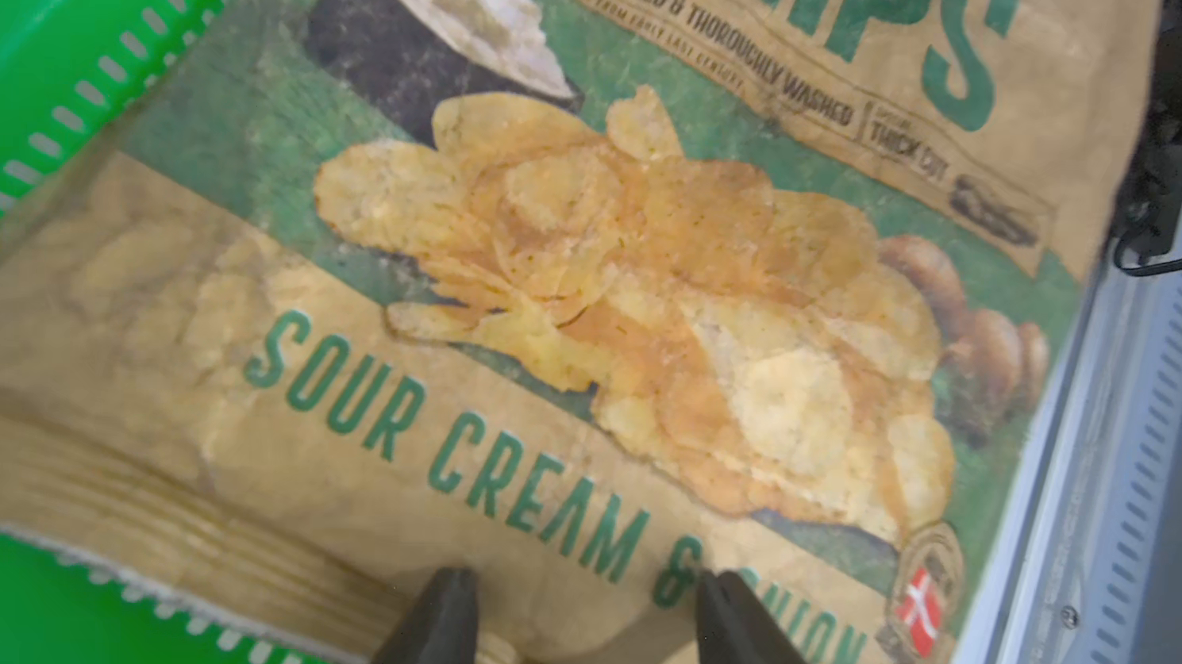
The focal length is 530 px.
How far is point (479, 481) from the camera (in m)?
0.093
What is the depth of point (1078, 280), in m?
0.130
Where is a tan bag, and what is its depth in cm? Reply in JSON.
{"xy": [571, 260], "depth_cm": 10.4}
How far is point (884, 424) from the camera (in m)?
0.108
